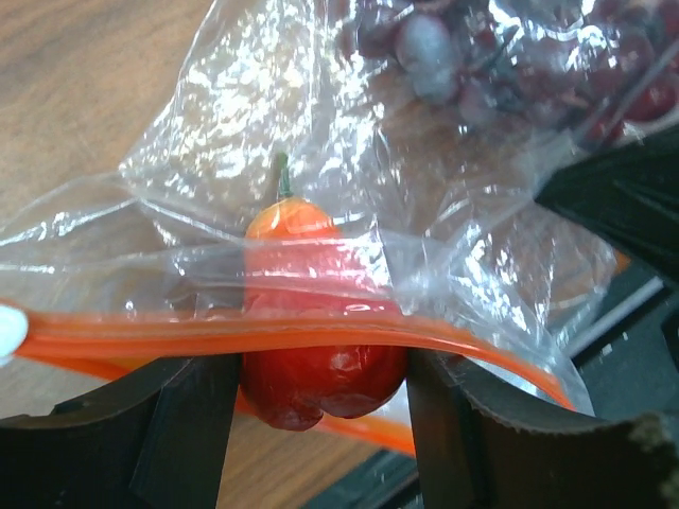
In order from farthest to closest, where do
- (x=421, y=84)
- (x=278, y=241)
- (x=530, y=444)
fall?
(x=421, y=84) > (x=278, y=241) > (x=530, y=444)

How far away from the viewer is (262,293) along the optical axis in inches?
5.07

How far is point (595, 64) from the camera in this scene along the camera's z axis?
0.156 m

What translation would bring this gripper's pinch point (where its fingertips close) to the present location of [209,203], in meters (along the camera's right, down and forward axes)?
(-0.045, -0.046, 0.011)

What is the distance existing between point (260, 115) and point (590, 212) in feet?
0.464

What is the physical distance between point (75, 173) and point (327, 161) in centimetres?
9.2

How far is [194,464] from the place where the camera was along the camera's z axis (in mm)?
93

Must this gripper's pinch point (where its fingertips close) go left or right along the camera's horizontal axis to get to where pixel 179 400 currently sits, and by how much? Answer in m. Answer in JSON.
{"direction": "left", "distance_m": 0.026}

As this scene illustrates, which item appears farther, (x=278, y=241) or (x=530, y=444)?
(x=278, y=241)

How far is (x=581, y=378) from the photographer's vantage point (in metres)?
0.243

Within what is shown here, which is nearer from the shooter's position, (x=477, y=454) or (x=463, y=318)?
(x=477, y=454)

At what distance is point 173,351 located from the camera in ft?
0.346

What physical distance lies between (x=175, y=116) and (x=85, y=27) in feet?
0.127

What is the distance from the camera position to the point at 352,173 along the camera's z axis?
173mm

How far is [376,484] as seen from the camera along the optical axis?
20.5 cm

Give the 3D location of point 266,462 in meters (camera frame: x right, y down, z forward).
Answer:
(-0.036, 0.092, 0.184)

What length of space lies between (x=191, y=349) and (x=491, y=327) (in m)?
0.149

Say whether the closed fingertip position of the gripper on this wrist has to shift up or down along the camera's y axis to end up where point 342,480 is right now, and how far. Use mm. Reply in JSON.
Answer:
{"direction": "down", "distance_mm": 84}

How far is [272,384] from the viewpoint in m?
0.116

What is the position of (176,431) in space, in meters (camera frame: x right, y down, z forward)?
(-0.034, 0.035, 0.083)

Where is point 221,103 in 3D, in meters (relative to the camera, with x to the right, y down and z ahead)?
(-0.048, -0.059, 0.156)

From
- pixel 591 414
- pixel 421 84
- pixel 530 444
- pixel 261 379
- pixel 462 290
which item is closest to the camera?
pixel 530 444

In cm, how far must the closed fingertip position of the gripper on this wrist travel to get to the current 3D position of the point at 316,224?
3.7

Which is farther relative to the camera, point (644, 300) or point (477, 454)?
point (644, 300)

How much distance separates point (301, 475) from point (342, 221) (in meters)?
0.120

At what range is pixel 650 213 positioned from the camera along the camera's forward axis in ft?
0.503
